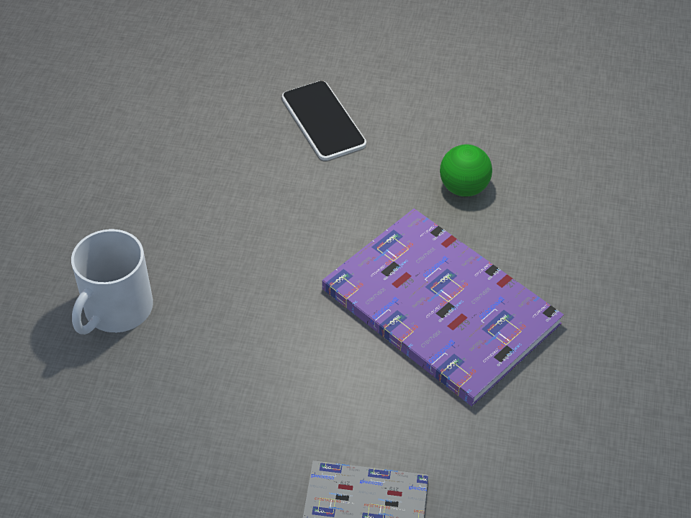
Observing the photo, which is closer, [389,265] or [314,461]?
[314,461]

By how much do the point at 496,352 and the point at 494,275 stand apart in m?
0.113

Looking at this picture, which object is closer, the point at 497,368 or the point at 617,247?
the point at 497,368

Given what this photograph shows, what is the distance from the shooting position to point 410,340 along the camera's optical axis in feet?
4.519

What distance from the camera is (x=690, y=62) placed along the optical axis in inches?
67.48

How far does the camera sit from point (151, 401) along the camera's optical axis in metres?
1.344

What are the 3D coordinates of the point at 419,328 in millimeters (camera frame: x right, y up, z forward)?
(86, -81, 1389)

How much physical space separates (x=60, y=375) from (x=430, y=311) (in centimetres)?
43.3

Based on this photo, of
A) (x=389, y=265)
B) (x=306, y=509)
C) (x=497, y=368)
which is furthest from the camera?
(x=389, y=265)

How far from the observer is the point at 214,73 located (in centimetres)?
169.5

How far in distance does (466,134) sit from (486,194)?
113mm

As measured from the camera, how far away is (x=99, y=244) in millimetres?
1397

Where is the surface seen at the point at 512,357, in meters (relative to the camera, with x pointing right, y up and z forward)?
(0.190, -0.113, 1.363)

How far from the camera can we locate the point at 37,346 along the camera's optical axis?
4.565ft

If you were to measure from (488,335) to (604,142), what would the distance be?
0.382 m

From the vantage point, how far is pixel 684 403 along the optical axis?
1345mm

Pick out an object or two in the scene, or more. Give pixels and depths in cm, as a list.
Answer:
- ball (466, 170): 149.6 cm
- book (443, 305): 141.0 cm

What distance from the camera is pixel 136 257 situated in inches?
55.33
